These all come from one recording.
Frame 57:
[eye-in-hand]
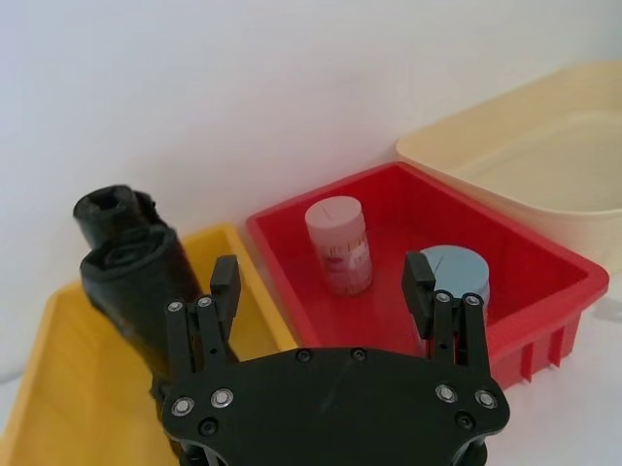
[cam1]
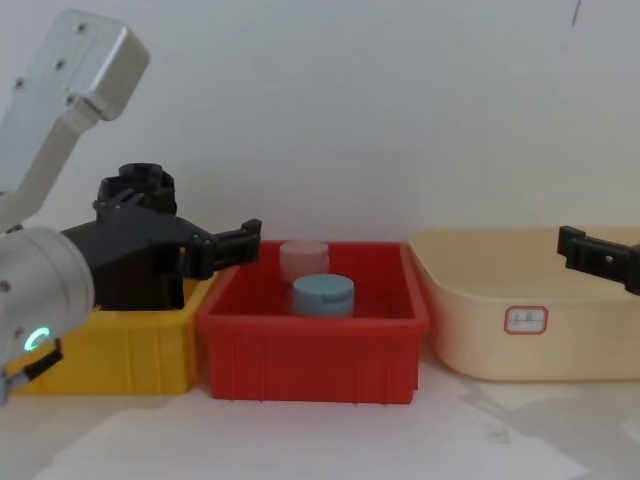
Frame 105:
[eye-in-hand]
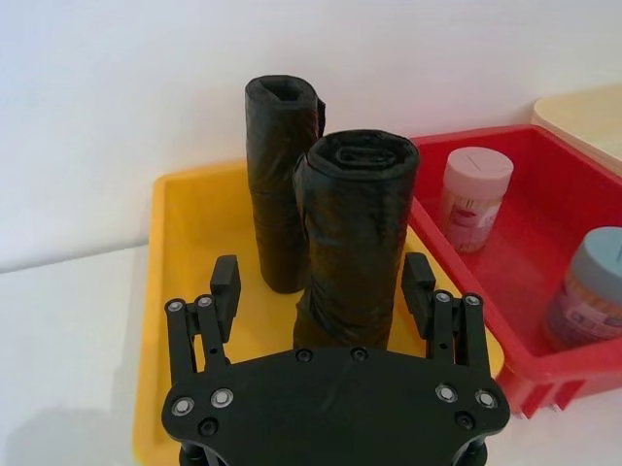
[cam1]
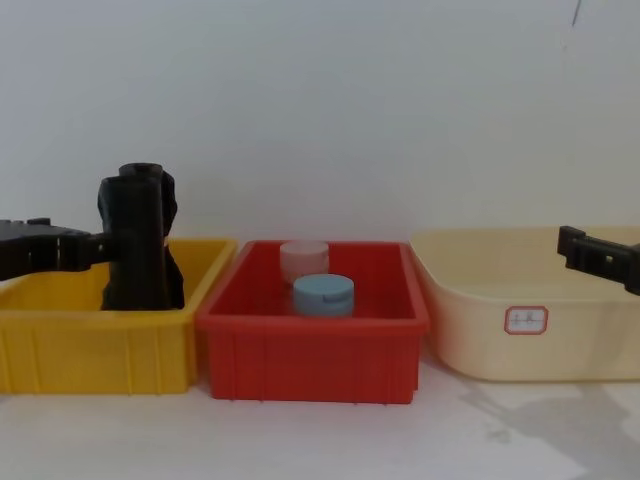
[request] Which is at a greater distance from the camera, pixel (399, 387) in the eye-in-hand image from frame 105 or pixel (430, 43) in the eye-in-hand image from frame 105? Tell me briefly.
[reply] Farther: pixel (430, 43) in the eye-in-hand image from frame 105
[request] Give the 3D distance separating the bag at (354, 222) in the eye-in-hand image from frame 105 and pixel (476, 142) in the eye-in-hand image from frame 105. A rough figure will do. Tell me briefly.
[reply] Looks like 285 mm.
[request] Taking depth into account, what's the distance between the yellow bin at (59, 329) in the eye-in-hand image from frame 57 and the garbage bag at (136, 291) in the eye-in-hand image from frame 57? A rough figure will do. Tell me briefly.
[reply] Roughly 217 mm in a straight line.
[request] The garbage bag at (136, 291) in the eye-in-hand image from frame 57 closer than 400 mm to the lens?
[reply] Yes
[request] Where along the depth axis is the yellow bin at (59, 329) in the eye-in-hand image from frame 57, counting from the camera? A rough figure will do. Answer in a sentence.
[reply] That's 331 mm.
